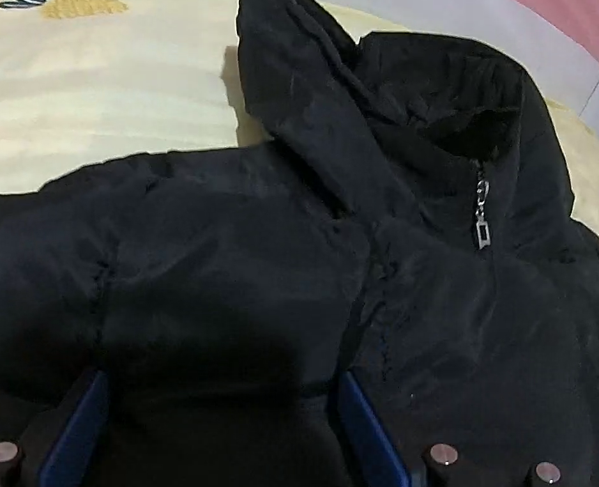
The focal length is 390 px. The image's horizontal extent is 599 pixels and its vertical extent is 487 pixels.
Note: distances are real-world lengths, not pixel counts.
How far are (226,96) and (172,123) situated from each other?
0.073 m

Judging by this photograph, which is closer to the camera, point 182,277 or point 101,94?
point 182,277

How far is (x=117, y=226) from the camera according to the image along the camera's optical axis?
12.2cm

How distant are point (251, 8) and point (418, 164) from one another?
0.585 ft

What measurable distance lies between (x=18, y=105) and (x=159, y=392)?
26.1cm

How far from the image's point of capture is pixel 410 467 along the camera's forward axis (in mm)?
70

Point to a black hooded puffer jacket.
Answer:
[261,247]

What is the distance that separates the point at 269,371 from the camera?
0.117 meters

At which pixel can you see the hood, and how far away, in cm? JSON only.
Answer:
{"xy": [357, 87], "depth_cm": 23.9}

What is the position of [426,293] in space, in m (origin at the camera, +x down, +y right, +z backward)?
(0.021, 0.056, -0.164)

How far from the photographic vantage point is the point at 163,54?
34.6cm

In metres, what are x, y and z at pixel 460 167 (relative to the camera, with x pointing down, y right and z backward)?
(-0.044, 0.095, -0.214)

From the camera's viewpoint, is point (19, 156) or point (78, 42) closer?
point (19, 156)

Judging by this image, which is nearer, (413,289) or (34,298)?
(34,298)

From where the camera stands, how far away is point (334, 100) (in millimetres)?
220

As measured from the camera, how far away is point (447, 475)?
66 mm

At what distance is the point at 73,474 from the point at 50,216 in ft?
0.274

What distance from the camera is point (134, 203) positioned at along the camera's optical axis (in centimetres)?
12.8

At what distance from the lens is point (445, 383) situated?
151mm
